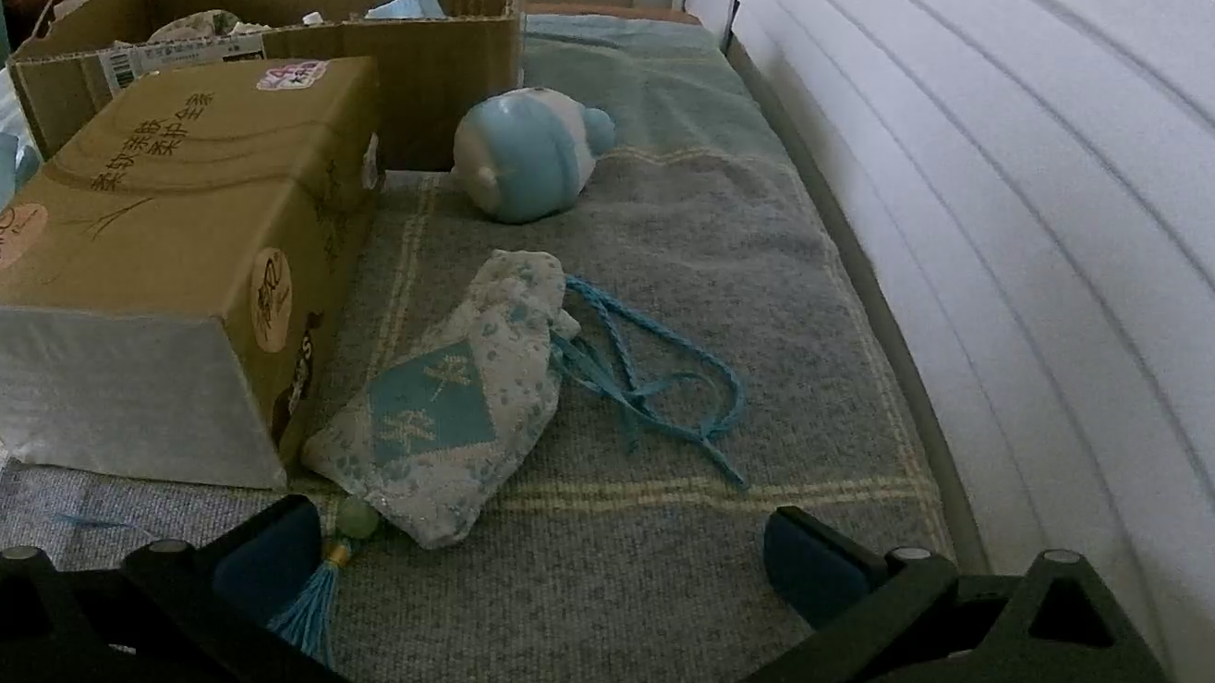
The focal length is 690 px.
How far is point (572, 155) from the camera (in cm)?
21.7
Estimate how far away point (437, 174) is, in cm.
25.6
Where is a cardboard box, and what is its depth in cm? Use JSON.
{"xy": [144, 314], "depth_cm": 11.7}
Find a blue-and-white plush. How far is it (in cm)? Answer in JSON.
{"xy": [529, 148], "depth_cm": 20.9}
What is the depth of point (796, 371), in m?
0.189
